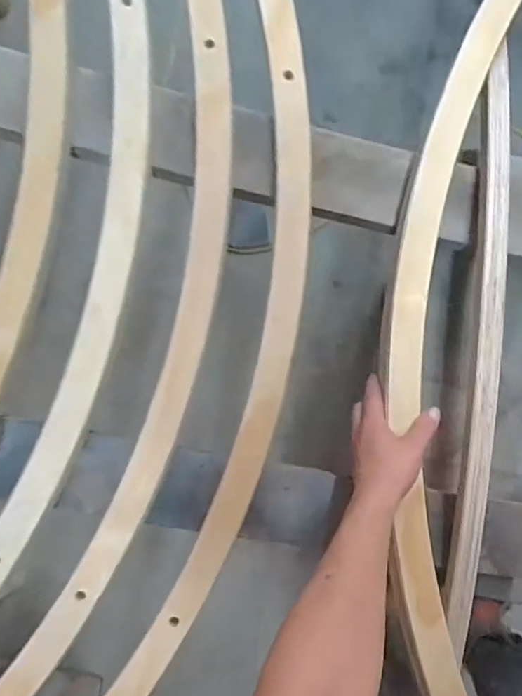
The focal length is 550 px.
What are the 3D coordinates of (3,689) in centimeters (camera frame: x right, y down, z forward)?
(-27.1, 36.6, 59.8)

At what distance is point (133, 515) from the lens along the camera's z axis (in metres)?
0.608

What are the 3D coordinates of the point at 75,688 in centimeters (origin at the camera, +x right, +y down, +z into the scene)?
(-41.3, 77.2, 124.5)

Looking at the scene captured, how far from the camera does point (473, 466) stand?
0.566 m

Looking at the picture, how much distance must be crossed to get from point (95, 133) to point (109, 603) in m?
1.002

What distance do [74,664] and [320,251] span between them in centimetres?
108.1

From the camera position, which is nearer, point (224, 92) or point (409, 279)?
point (409, 279)

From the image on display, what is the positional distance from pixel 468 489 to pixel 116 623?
1.032 metres

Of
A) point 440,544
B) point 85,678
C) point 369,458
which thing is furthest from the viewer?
point 85,678

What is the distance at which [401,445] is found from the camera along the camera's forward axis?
55.2 centimetres

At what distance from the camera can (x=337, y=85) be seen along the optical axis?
140.8 centimetres

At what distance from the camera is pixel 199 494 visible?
0.661m

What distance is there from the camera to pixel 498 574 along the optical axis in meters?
0.634

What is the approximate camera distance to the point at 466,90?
607 millimetres

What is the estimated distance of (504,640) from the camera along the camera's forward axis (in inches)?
36.57

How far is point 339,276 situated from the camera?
4.263 ft

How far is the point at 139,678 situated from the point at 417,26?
4.879 ft

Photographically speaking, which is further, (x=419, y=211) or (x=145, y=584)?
(x=145, y=584)

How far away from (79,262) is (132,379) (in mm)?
157

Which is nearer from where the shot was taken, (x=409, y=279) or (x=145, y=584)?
(x=409, y=279)

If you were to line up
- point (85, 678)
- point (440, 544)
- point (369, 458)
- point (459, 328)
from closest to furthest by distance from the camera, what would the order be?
point (369, 458)
point (440, 544)
point (459, 328)
point (85, 678)

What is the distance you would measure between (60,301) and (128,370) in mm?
117

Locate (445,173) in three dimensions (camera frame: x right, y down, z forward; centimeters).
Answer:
(20.2, -18.7, 60.0)
